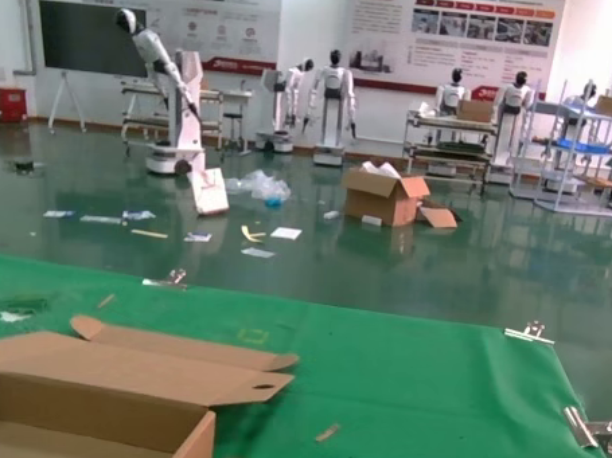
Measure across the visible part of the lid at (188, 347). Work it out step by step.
Actual size ≈ 29.4 cm
Endpoints: (72, 326), (290, 366)
Size in the image = sqrt((290 - 72)^2 + (366 - 326)^2) = 222 px
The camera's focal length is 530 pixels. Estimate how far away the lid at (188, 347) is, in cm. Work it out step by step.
Distance from the camera = focal length * actual size / size in the image = 530 * 29.4 / 222 = 70.2 cm
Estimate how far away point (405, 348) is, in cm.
75.4
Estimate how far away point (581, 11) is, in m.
6.513
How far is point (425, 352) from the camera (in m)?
0.746
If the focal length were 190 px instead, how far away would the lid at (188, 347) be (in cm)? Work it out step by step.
Distance from the camera = focal length * actual size / size in the image = 190 * 29.4 / 222 = 25.2 cm
